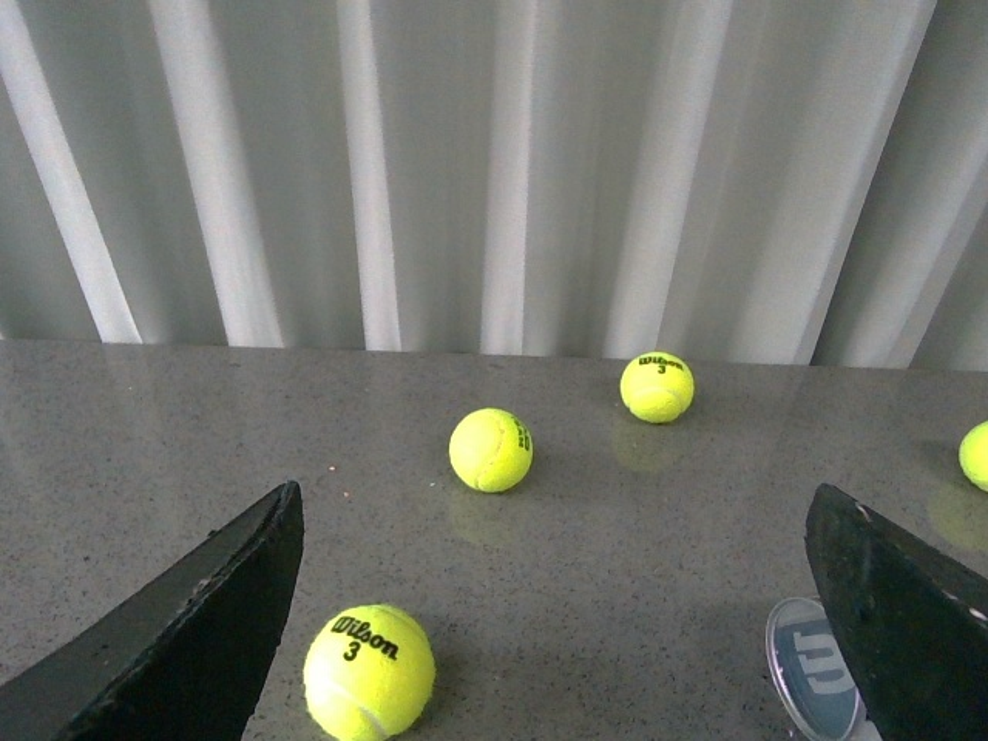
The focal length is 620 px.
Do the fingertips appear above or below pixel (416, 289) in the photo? below
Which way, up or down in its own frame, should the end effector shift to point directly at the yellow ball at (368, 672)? down
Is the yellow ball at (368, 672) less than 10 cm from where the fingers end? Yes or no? no
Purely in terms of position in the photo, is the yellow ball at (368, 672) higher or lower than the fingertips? lower
